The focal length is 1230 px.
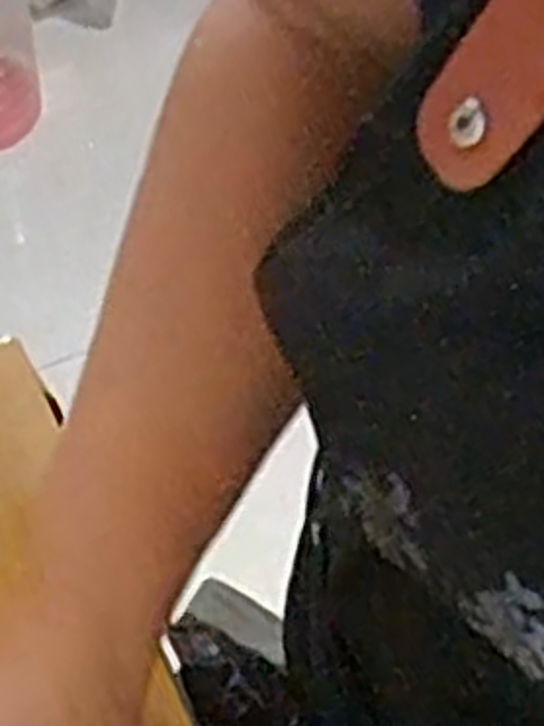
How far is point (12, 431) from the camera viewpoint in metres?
0.563

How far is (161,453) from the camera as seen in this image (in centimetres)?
33.9

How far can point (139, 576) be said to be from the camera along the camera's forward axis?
13.03 inches

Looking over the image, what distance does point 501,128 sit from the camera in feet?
0.765

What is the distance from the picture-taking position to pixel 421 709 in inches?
15.25

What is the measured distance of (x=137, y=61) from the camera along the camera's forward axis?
5.474 ft

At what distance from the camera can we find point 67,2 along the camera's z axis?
158.4 centimetres

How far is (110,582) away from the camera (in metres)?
0.329

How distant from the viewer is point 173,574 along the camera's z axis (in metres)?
0.333
